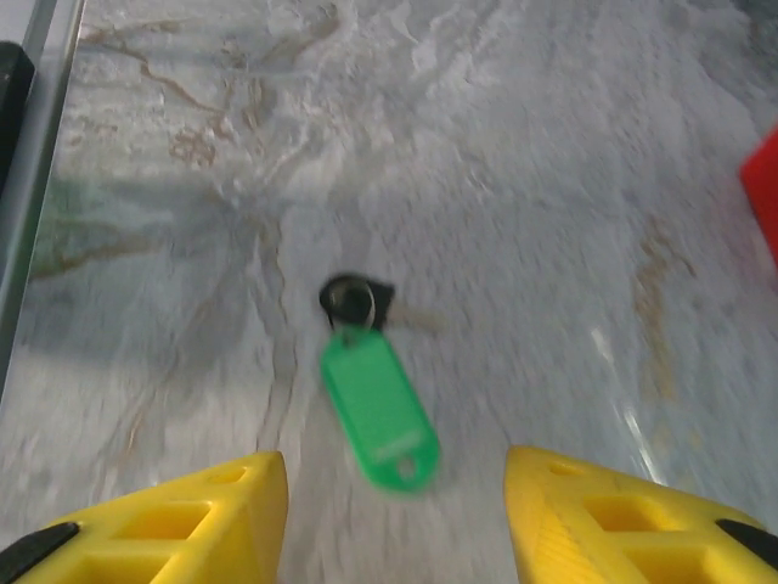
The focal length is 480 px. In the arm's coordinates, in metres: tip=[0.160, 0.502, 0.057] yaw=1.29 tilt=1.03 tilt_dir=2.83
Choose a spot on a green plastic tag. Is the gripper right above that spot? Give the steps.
Green plastic tag: at (377, 408)
Spot straight below the gripper: (390, 504)
Gap right in the image ≈ -0.004 m
Gap up in the image ≈ 0.024 m
Image right, in the arm's axes = (cos(yaw), sin(yaw)) = (cos(1.29), sin(1.29)) = (0.277, 0.961)
Image up, in the arm's axes = (-sin(yaw), cos(yaw)) = (-0.961, 0.277)
Move = gap right × image right + gap up × image up = -0.004 × (0.277, 0.961) + 0.024 × (-0.961, 0.277) = (-0.024, 0.003) m
New position = tip + move = (0.160, 0.502) + (-0.024, 0.003) = (0.136, 0.505) m
Distance to move = √((-0.024)² + 0.003²) = 0.024 m
Lined up (within 0.02 m)? 0.024 ≥ 0.02, so no
